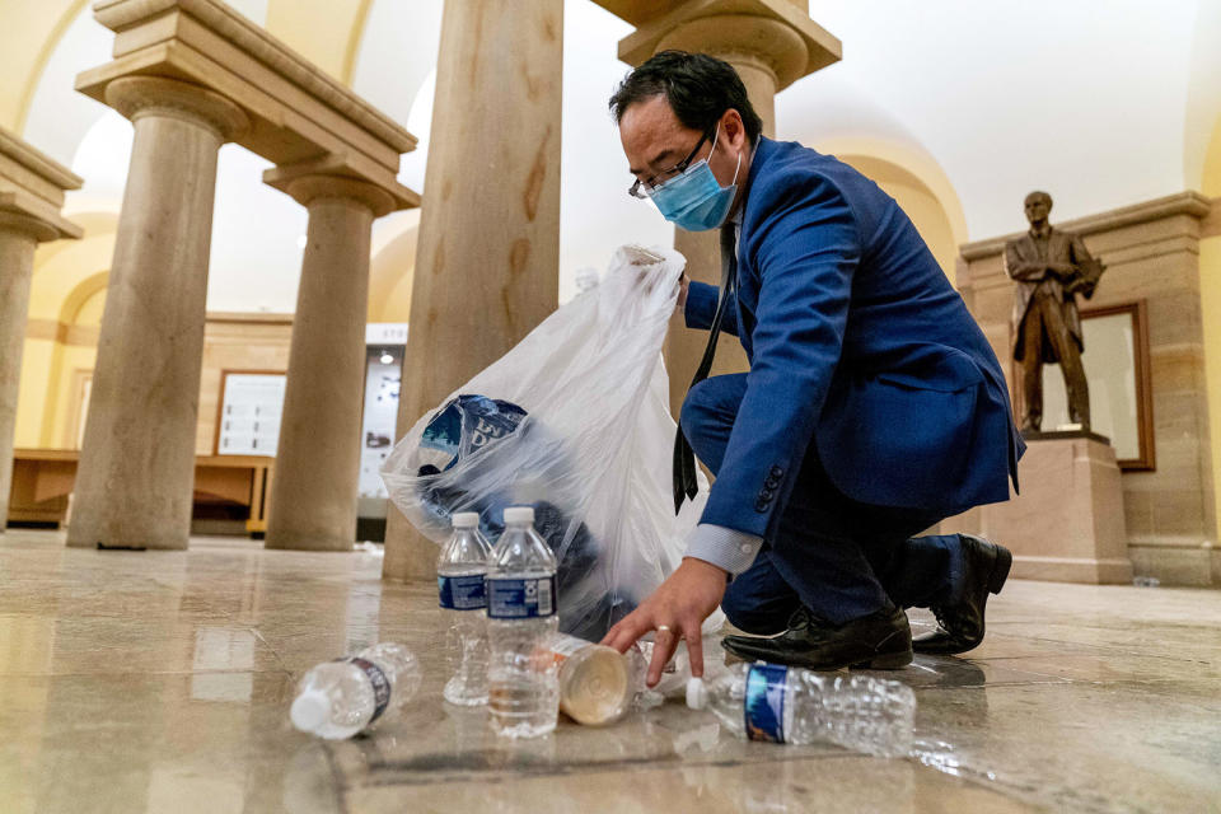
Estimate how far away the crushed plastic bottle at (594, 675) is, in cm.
123.8
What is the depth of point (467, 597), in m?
1.40
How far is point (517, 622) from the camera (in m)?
1.22
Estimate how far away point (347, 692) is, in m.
1.10
